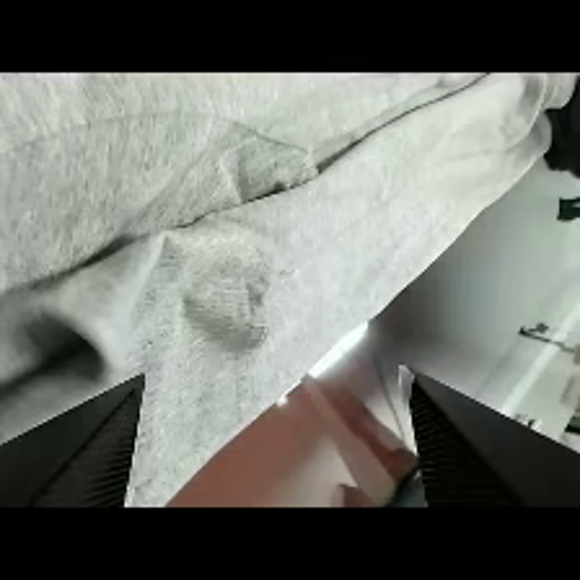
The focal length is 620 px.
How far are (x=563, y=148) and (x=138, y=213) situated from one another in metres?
0.59

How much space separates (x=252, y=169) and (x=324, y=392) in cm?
17.6

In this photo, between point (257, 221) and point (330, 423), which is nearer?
point (257, 221)

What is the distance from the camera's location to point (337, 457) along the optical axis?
44.4 centimetres

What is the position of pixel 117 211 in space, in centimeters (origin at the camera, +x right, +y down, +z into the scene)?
(-5.8, -3.4, 23.6)

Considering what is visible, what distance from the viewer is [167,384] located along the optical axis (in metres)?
0.28

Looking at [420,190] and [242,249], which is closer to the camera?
[242,249]

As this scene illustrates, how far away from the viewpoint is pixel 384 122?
37.5 centimetres

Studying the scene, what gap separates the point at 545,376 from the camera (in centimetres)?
92.4

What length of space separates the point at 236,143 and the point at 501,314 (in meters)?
0.51

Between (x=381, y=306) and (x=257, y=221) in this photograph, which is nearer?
(x=257, y=221)

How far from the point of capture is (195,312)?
28.0 centimetres

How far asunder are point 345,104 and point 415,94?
0.273ft

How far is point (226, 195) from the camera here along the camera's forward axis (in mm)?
281

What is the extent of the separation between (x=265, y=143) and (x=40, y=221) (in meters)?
0.12

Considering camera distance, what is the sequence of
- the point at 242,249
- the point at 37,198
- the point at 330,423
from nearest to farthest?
the point at 37,198 → the point at 242,249 → the point at 330,423

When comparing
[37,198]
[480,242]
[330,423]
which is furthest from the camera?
[480,242]

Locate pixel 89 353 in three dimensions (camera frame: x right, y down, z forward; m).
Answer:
(-0.070, 0.021, 0.239)

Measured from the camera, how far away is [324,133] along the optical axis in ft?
1.08

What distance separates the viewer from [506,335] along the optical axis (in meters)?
0.73

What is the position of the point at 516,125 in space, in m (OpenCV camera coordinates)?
(0.219, -0.156, 0.554)

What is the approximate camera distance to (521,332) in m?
0.79

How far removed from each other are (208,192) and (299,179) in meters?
0.06
